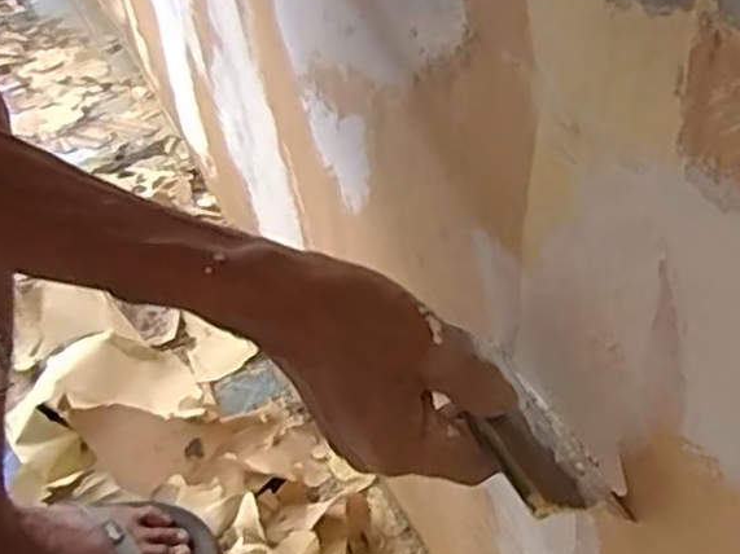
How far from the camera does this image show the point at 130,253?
0.312 metres

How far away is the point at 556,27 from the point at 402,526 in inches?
24.78

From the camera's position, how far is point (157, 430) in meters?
0.907

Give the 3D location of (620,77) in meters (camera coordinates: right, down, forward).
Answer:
(0.086, -0.069, 0.271)

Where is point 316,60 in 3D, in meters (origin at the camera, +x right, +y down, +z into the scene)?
(-0.036, -0.152, 0.575)

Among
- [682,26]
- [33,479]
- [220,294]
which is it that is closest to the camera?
[682,26]

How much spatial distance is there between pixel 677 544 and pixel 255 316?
20.3cm

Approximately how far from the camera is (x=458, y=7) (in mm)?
362

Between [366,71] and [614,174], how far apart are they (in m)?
0.239

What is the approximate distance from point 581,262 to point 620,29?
0.108m

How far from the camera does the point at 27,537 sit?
0.767 metres

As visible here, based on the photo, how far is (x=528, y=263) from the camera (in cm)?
38.3

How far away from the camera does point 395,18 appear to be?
0.422 meters

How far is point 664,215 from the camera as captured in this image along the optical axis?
0.274 metres

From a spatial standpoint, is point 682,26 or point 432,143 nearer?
point 682,26

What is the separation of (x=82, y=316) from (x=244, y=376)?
0.658ft

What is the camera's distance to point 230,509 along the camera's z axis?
0.844m

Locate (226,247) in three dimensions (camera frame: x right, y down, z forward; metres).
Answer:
(-0.053, -0.012, 0.322)

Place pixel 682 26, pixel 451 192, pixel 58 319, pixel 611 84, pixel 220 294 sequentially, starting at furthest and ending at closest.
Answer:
pixel 58 319
pixel 451 192
pixel 220 294
pixel 611 84
pixel 682 26

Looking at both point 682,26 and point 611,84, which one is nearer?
point 682,26

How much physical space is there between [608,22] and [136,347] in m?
0.838

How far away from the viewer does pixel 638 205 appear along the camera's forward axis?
286 millimetres

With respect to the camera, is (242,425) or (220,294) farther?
(242,425)
